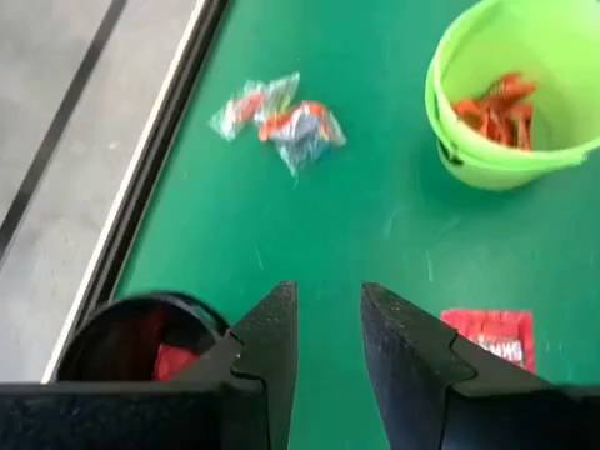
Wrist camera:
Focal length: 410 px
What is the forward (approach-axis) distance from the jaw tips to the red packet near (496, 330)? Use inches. 8.3 in
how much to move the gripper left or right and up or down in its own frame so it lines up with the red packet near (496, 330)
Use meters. Right 0.171 m / down 0.153 m
